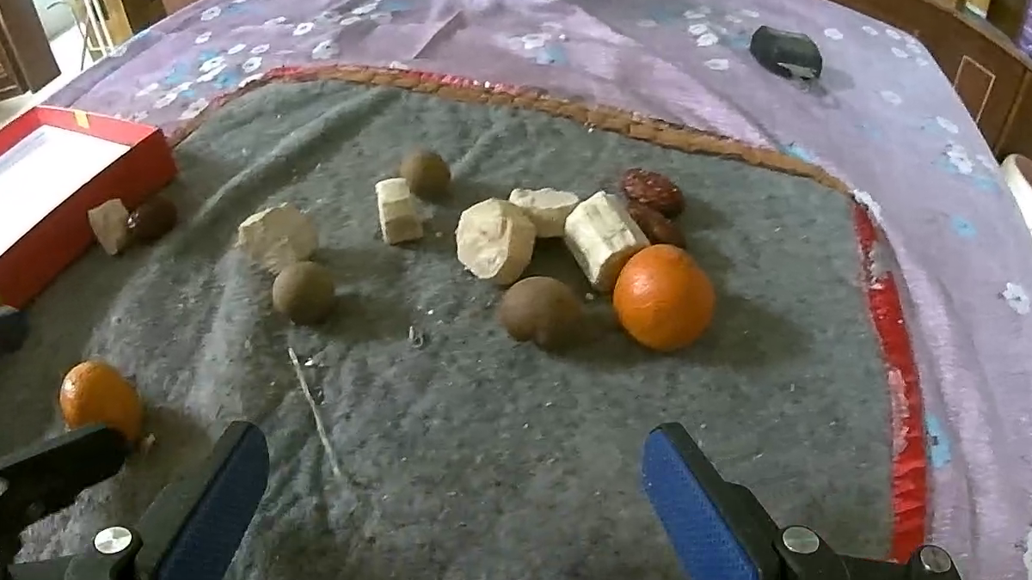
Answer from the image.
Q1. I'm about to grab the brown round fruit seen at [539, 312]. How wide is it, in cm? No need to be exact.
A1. ~3 cm

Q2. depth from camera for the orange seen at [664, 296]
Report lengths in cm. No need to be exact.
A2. ~16 cm

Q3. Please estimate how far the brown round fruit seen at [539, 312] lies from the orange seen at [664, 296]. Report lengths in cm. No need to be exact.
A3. ~4 cm

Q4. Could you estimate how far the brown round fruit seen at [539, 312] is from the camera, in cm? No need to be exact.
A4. ~17 cm

